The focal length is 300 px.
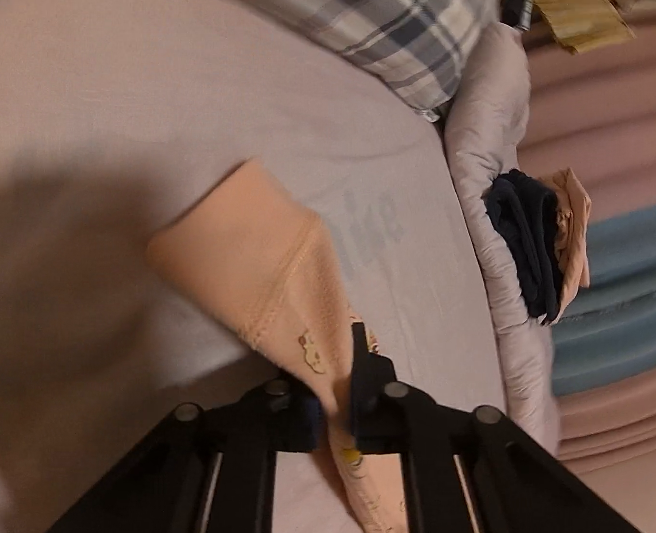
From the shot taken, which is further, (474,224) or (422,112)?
(474,224)

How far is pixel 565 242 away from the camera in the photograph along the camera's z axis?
355 mm

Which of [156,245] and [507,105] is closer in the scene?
[156,245]

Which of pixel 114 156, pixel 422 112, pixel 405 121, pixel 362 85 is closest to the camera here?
pixel 114 156

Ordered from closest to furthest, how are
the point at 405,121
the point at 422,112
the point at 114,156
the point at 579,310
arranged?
1. the point at 114,156
2. the point at 405,121
3. the point at 422,112
4. the point at 579,310

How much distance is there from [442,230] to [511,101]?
0.758ft

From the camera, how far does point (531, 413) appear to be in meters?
0.405

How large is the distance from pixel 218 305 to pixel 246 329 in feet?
0.038

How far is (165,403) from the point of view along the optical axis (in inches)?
2.97

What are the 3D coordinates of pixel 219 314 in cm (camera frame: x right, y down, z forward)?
(-3.5, 1.5, 9.0)

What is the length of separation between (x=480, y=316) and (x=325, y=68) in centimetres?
34.2

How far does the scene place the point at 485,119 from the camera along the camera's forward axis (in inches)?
12.64

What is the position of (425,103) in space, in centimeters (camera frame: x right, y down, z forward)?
(11.4, -19.2, 30.0)

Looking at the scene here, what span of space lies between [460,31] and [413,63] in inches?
2.67

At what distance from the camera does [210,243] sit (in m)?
0.095

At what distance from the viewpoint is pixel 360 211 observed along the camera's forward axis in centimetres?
17.3

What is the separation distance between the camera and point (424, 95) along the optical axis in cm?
28.2

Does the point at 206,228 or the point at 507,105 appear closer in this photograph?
the point at 206,228

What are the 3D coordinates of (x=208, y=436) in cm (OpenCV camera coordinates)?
(-3.2, 4.5, 6.4)

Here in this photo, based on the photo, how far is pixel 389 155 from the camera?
0.224 m

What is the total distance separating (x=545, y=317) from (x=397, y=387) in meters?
0.487

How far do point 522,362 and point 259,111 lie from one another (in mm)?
520

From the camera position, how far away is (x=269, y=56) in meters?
0.142
